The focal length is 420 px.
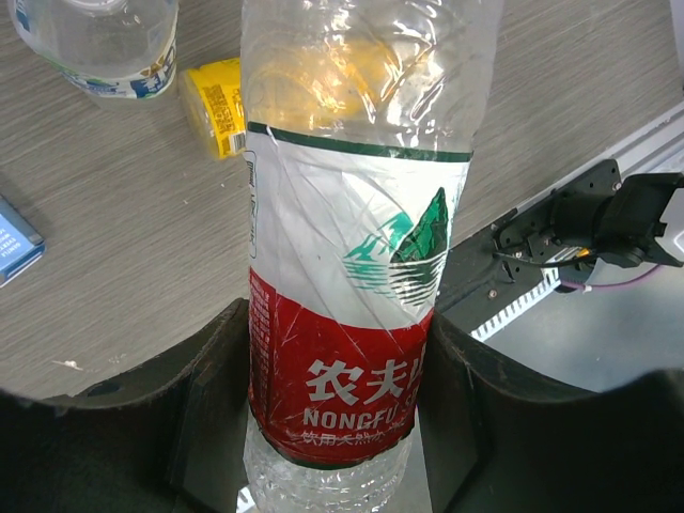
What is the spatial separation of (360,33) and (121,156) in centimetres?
32.0

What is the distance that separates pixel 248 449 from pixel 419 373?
0.186 ft

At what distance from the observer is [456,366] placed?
8.8 centimetres

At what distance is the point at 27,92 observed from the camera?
307 mm

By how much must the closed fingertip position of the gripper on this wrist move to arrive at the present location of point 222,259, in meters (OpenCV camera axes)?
(-0.106, -0.018, 0.231)

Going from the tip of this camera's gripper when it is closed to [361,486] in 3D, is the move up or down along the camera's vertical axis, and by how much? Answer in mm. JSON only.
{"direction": "down", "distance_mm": 45}

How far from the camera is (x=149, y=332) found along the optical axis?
369mm

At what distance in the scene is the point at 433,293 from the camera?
4.03 inches

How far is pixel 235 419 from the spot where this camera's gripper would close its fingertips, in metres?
0.051

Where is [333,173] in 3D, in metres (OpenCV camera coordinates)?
(-0.002, -0.017, 0.082)

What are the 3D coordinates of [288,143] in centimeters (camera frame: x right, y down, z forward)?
(-1.1, -2.3, 8.2)

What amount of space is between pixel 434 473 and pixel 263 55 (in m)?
0.107

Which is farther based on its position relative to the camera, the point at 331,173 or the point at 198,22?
the point at 198,22

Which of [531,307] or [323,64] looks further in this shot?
[531,307]

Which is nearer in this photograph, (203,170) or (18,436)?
(18,436)

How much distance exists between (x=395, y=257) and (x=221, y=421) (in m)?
0.058

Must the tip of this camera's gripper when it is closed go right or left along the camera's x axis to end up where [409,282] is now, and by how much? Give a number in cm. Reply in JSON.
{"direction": "right", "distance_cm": 1.8}

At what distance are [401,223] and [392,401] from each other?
47 millimetres

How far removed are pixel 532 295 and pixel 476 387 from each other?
0.497 metres

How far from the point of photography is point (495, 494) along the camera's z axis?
0.070 m

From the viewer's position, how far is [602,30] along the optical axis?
0.491m

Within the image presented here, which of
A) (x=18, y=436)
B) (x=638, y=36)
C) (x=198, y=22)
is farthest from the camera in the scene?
(x=638, y=36)

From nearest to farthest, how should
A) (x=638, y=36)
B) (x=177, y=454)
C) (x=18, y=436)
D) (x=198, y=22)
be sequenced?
(x=18, y=436) < (x=177, y=454) < (x=198, y=22) < (x=638, y=36)

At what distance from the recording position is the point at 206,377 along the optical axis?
8.9 cm

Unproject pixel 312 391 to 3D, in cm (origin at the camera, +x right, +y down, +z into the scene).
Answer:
(-0.7, 3.2, 10.2)

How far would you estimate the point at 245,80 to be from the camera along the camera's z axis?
88mm

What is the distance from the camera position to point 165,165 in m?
0.349
